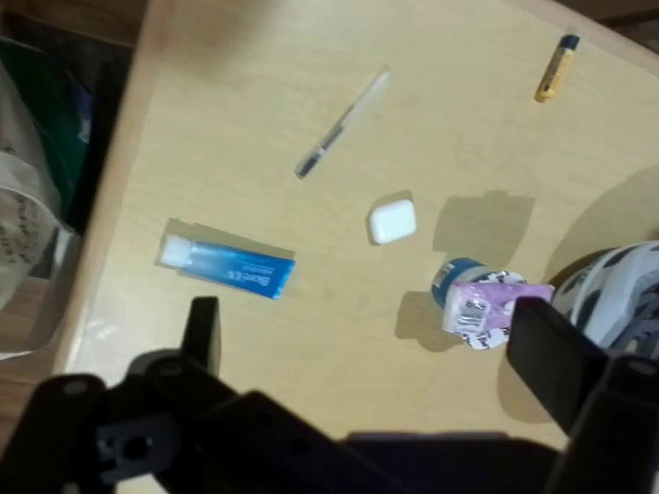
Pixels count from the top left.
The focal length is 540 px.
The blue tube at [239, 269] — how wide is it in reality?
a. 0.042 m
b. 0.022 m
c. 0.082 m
a
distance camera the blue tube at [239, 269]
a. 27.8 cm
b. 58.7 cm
b
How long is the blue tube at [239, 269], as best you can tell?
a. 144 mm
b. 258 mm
a
